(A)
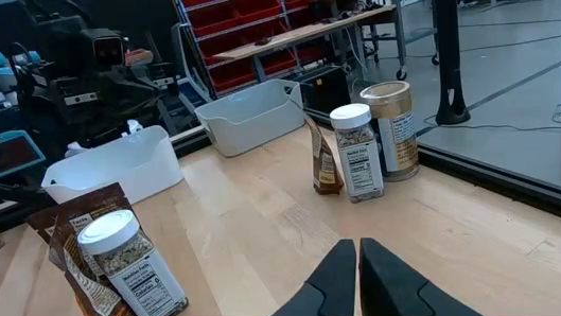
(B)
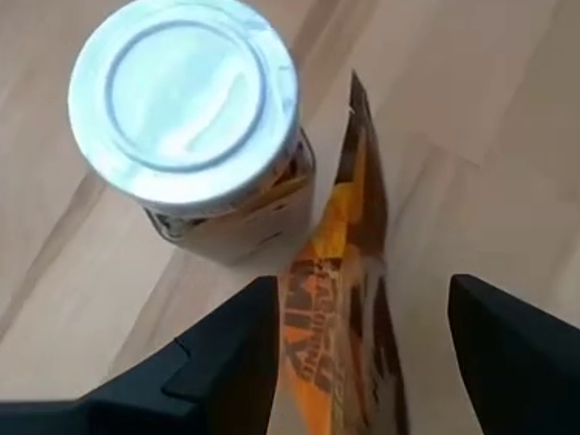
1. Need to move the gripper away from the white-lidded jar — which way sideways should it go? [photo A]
Right.
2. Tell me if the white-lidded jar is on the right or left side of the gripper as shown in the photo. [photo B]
Left.
